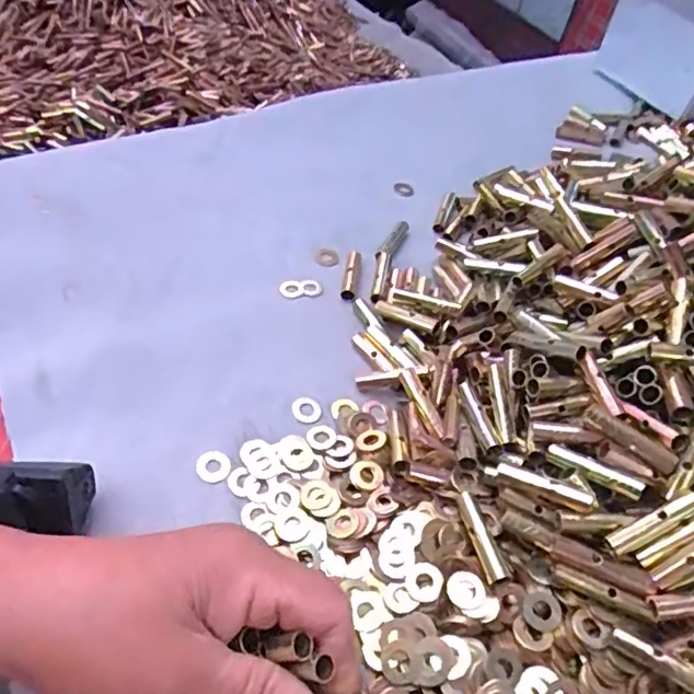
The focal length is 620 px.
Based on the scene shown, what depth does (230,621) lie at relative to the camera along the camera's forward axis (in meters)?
0.21

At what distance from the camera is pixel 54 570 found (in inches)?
8.13

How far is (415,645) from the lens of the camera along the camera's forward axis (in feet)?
0.88

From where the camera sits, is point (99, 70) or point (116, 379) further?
point (99, 70)

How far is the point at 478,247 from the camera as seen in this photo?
0.43 meters

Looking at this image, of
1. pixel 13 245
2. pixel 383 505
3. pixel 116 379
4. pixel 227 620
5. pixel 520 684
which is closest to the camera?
pixel 227 620

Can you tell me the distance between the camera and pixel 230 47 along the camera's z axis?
88.8 centimetres

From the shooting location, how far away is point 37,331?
1.157 feet

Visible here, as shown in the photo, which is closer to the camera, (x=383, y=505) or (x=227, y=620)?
(x=227, y=620)

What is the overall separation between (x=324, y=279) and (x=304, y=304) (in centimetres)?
2.7

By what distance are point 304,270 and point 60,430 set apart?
182 mm

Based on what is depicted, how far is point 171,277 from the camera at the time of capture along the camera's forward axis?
0.40 metres

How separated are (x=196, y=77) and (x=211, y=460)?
628mm

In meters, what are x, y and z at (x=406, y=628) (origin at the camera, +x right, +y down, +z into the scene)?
(0.026, 0.124, 0.273)

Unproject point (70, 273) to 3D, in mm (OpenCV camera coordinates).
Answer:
(-168, -45, 378)

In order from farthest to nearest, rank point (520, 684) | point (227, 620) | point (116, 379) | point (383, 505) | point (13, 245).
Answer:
point (13, 245), point (116, 379), point (383, 505), point (520, 684), point (227, 620)

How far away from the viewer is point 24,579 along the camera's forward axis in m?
0.20

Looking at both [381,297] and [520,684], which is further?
[381,297]

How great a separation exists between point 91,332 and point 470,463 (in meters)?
0.22

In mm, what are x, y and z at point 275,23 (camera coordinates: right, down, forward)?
(-126, -569, 1094)

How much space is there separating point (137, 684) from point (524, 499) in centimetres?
18.1

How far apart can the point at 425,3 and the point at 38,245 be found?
1.87 metres

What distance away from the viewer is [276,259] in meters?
0.43
